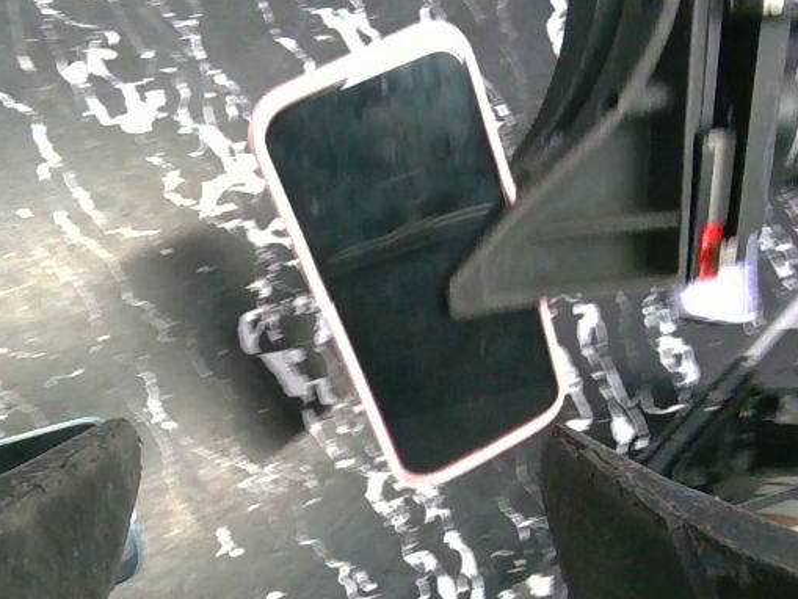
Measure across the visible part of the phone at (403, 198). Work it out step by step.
True size ≈ 14.8 cm
Opposite edges: (345, 57), (506, 449)
Apparent size = √((506 − 345)² + (449 − 57)²) = 424 px
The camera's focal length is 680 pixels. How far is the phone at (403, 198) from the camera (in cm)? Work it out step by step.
Distance = focal length × true size ÷ apparent size = 680 × 14.8 ÷ 424 = 23.7 cm
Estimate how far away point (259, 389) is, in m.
0.32
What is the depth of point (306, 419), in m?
0.33
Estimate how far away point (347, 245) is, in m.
0.22
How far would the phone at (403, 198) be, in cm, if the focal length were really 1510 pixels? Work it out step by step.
Distance = focal length × true size ÷ apparent size = 1510 × 14.8 ÷ 424 = 52.7 cm
